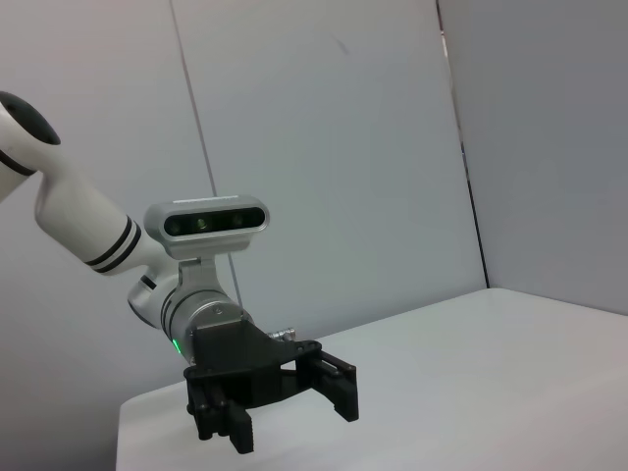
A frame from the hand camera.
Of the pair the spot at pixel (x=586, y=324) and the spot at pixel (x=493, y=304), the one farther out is the spot at pixel (x=493, y=304).
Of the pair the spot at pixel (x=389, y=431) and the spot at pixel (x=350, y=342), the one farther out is the spot at pixel (x=350, y=342).
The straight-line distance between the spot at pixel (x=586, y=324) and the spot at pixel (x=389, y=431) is 13 in.
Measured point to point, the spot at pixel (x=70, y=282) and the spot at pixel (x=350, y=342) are 16 in apart.
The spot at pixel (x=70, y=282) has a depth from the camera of 32 in.
